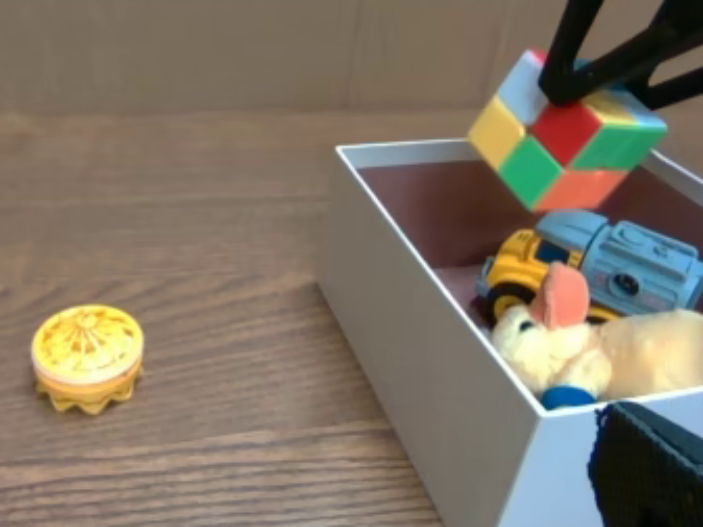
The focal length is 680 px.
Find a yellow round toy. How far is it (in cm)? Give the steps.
Pixel: (86, 350)
Opposite edges: (32, 359), (140, 359)
Size in the image = 140 - 32 = 108 px
Real size ≈ 4.9 cm
Depth = focal length × real size / size in the image = 680 × 4.9 / 108 = 30.9 cm
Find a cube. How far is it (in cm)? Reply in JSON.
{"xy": [564, 153], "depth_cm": 28.0}
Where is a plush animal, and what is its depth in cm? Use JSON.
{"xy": [670, 350], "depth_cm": 28.4}
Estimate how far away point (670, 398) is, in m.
0.220
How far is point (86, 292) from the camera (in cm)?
38.7
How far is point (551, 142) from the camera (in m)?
0.282
